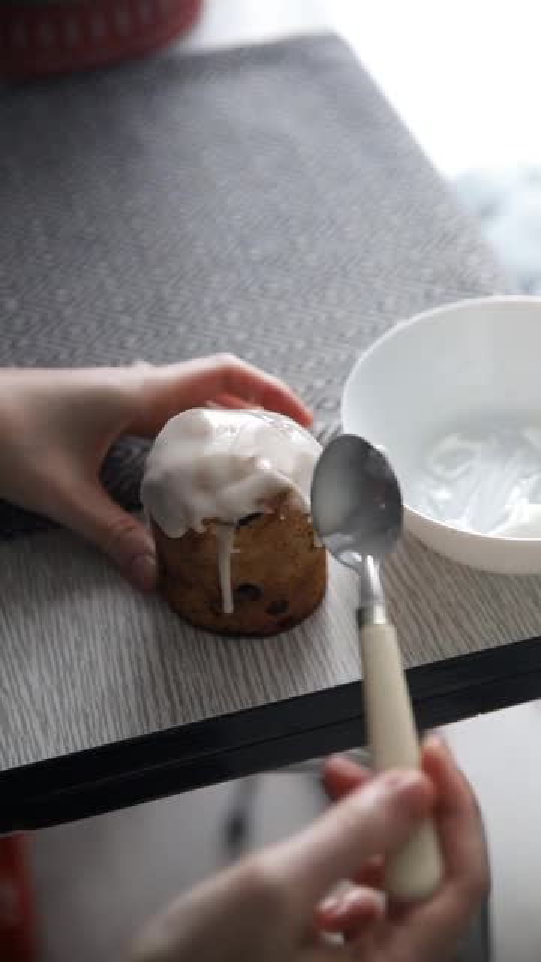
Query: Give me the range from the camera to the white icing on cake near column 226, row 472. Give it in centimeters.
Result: ~70.8 cm
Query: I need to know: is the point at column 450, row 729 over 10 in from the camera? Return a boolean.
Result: True
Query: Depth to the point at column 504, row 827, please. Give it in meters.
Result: ~0.686 m
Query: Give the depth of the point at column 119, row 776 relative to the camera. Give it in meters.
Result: ~0.712 m
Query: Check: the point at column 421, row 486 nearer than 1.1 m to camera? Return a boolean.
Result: True
